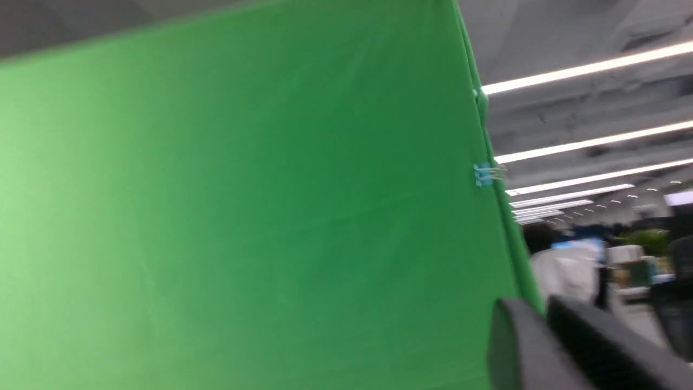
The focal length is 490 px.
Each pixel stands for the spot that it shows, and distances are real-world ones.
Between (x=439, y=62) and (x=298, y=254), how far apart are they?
35.1 centimetres

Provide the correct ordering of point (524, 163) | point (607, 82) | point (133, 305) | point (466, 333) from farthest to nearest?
point (524, 163) > point (607, 82) > point (133, 305) > point (466, 333)

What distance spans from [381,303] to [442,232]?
0.133 meters

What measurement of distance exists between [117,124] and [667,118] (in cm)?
493.7

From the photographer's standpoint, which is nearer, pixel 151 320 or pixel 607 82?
pixel 151 320

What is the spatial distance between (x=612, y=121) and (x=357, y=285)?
4.687 m

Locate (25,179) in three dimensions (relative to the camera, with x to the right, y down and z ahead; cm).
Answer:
(-52.0, -3.9, 77.3)

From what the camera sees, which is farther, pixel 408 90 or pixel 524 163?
pixel 524 163

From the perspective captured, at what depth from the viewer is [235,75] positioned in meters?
0.756

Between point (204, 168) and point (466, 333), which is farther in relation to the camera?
point (204, 168)

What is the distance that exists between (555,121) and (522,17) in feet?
7.597

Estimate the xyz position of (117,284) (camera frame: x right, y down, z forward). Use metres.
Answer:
(-0.356, 0.120, 0.735)

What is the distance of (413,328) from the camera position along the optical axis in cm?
68.4

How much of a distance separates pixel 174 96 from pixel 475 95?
45.5 cm

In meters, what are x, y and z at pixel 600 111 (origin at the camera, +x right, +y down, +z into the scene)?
(2.239, -0.853, 4.540)

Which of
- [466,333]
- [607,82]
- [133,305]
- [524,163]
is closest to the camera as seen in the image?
[466,333]

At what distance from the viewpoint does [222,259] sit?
724mm

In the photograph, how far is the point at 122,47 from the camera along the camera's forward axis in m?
0.784

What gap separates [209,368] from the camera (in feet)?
2.308

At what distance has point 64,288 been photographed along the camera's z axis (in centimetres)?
74.4

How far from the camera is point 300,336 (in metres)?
0.697

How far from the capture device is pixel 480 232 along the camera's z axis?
691mm

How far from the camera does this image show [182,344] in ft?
2.338
